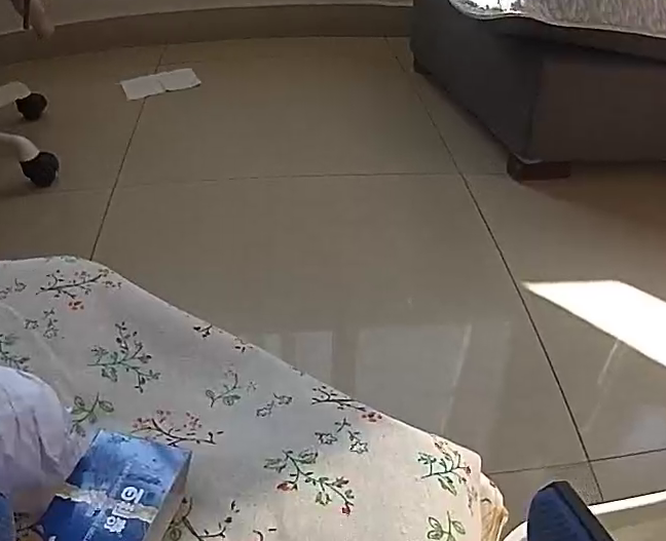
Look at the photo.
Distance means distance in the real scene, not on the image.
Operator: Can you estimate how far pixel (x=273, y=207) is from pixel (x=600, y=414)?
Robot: They're about 0.564 meters apart.
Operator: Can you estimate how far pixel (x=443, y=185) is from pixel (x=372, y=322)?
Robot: They're about 0.356 meters apart.
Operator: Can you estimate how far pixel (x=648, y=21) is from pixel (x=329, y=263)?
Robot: They're about 0.659 meters apart.
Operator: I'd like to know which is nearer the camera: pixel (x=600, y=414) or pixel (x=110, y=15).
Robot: Pixel (x=600, y=414) is closer.
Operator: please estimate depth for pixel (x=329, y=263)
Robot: I'd say 0.877 meters.
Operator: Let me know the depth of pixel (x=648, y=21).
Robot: I'd estimate 0.888 meters.
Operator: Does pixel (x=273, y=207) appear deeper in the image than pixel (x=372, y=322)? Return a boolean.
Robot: True
